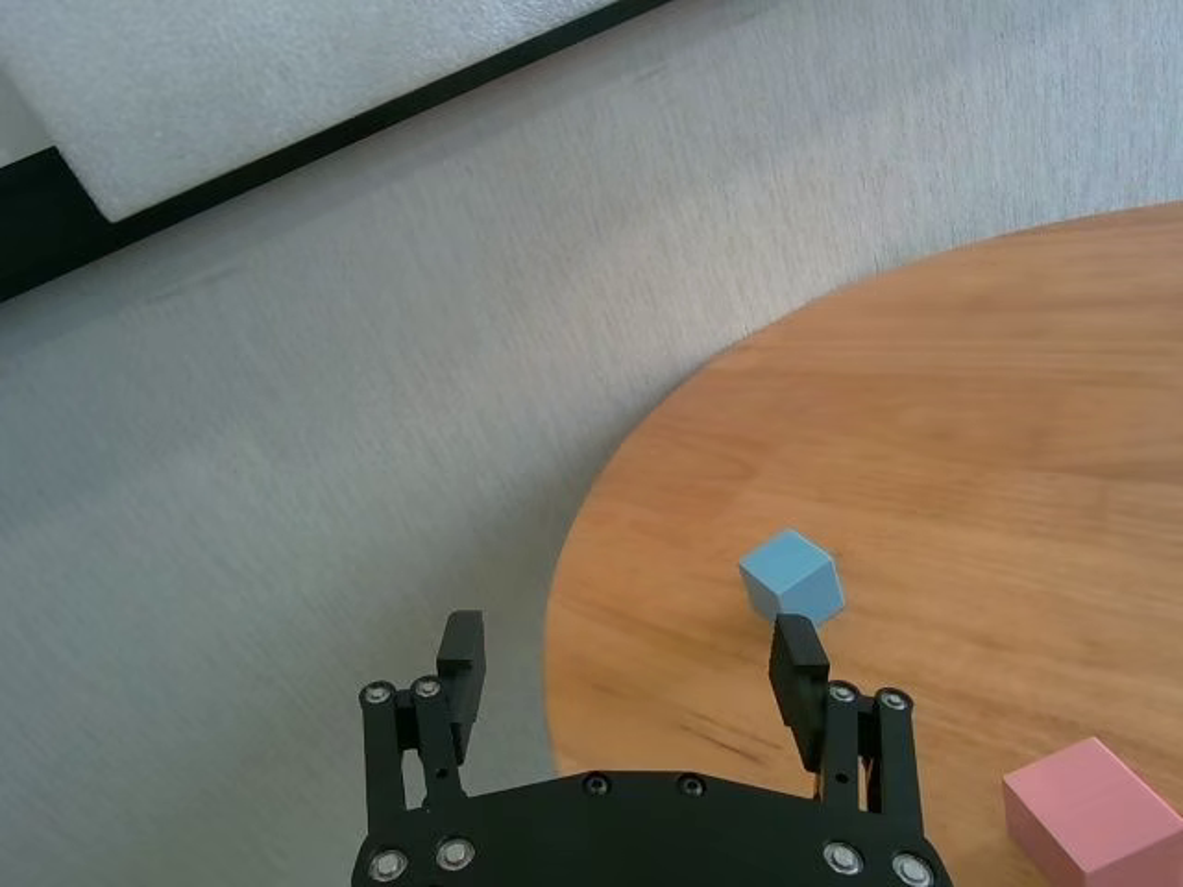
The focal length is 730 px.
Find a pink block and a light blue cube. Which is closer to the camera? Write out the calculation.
Pink block: pixel (1091, 823), depth ≈ 19.3 cm
Light blue cube: pixel (790, 573), depth ≈ 30.7 cm
Depths: 19.3 < 30.7
Closer: pink block
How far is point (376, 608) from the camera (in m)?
0.550
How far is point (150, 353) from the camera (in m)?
0.433
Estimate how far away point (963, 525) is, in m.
0.333
